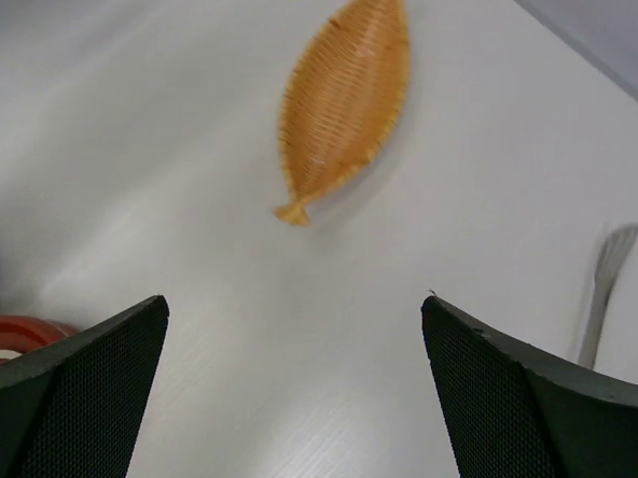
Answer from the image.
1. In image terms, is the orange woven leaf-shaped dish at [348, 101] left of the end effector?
no
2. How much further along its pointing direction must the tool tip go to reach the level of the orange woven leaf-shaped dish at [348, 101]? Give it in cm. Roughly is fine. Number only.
29
